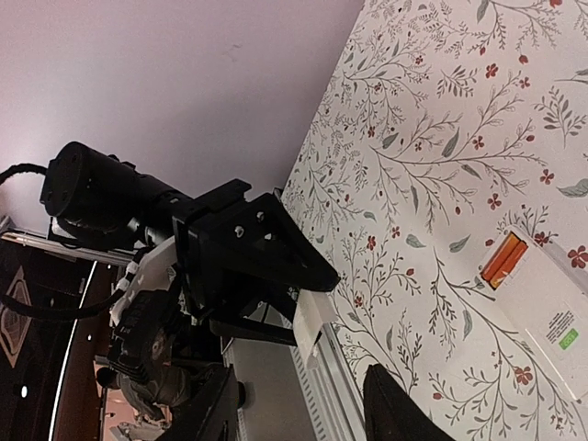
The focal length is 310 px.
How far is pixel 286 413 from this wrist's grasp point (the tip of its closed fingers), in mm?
495

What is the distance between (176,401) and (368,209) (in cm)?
274.8

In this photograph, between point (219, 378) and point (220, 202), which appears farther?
point (220, 202)

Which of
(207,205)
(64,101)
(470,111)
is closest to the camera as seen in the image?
(207,205)

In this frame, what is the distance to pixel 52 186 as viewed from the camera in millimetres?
177

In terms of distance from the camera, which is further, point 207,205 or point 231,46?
point 231,46

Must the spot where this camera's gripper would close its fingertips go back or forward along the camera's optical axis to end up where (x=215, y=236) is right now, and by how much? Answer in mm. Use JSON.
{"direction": "forward", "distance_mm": 77}

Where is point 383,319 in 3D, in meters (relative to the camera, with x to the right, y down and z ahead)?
(0.101, 0.115, 0.339)

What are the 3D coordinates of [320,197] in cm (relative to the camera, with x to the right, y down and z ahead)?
(4.3, -3.7, 54.6)

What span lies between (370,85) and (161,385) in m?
2.749

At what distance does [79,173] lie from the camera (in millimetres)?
165

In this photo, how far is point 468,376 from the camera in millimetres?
219

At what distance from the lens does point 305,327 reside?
18.8 cm

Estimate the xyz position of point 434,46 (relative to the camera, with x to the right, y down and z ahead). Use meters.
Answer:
(0.176, -0.220, 0.332)

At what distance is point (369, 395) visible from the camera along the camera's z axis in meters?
0.082

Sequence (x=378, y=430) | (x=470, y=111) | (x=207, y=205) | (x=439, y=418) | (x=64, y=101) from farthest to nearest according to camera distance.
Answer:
(x=64, y=101)
(x=470, y=111)
(x=439, y=418)
(x=207, y=205)
(x=378, y=430)

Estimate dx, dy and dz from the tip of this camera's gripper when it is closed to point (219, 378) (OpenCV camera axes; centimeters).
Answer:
(-2.4, -0.6, -1.1)

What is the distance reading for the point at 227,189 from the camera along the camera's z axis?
20.4 centimetres

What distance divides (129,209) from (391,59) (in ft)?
1.346

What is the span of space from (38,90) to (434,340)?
0.838 metres

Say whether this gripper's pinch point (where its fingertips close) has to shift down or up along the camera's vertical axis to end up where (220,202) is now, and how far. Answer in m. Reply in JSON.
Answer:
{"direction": "up", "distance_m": 0.063}

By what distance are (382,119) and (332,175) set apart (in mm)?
141

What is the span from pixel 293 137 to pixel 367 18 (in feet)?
1.024

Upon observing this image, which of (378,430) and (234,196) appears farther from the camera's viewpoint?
(234,196)

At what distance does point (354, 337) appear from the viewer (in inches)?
14.90

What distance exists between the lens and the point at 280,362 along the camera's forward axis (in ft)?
1.821

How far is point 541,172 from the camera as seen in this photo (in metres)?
0.195
